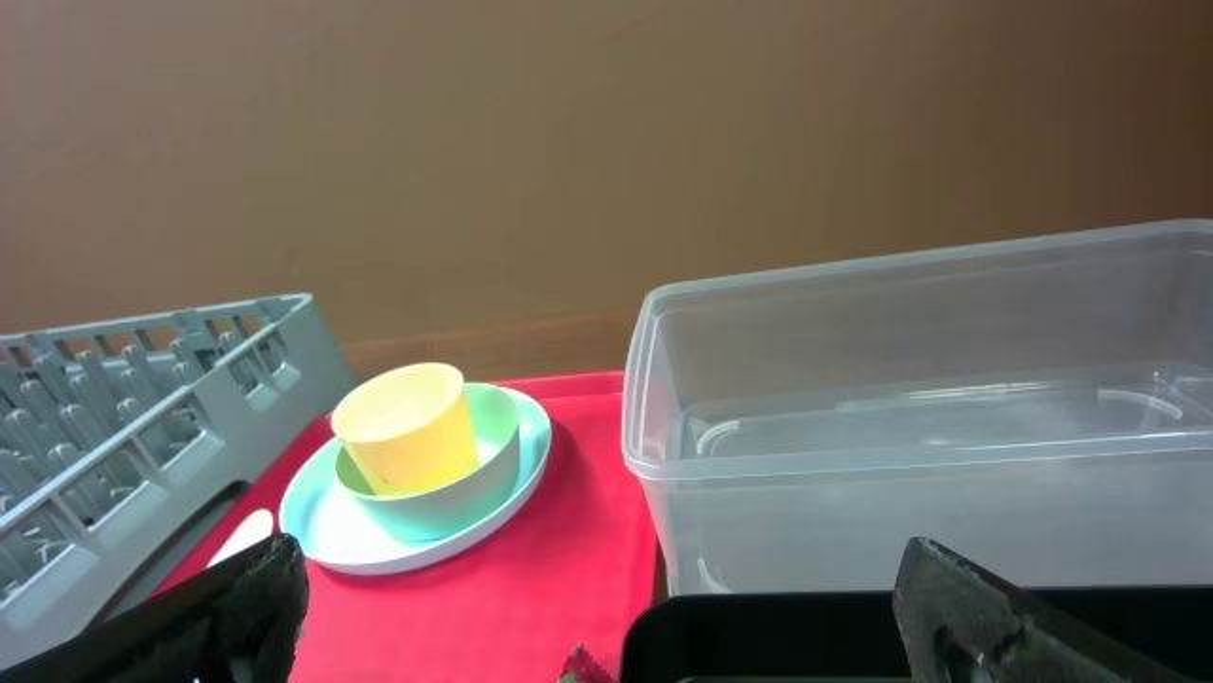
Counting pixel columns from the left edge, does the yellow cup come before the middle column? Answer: yes
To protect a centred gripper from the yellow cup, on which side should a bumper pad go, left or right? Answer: left
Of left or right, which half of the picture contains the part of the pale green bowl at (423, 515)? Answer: left
